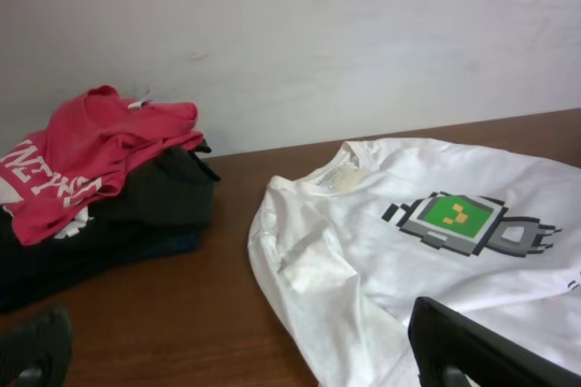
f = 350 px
- the white fabric at <345, 269> left/right from fingers: right by 4 inches
- fingertips to the white fabric at <345, 269> along approach axis: 8 inches
